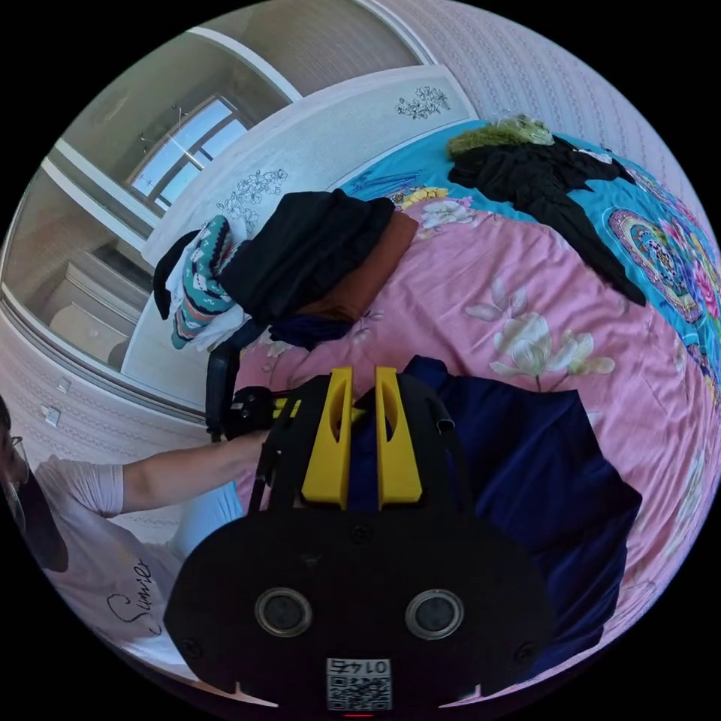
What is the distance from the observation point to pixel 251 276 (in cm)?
32.6

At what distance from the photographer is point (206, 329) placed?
51.1 cm

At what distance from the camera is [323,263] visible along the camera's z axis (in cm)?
32.4

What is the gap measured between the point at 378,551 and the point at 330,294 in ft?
1.170

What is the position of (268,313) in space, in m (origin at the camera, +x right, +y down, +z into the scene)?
(-0.162, -0.096, 0.338)

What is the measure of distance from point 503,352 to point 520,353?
0.074ft

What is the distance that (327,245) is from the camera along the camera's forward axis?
321 millimetres

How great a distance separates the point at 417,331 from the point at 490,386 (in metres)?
0.136

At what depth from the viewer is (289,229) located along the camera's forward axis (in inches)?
12.35

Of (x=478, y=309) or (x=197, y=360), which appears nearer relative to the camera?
(x=478, y=309)

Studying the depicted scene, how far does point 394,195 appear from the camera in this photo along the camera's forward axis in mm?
549

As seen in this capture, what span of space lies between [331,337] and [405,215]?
323mm

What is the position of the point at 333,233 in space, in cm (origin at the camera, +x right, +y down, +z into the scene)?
(-4.8, -23.1, 31.8)

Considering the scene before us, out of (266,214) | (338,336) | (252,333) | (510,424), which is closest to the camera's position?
(510,424)

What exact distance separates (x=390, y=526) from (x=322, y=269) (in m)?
0.349

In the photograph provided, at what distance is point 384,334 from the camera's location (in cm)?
34.2

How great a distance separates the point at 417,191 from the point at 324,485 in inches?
29.02

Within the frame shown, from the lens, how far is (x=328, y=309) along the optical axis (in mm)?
370

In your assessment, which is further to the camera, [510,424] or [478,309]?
[478,309]

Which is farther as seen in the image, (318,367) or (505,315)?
(318,367)

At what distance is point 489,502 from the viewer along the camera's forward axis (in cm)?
18.0

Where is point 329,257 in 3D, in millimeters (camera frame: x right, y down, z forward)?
(-55, -189, 326)

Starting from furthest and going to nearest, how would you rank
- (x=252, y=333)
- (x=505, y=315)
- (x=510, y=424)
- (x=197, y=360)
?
(x=197, y=360), (x=252, y=333), (x=505, y=315), (x=510, y=424)
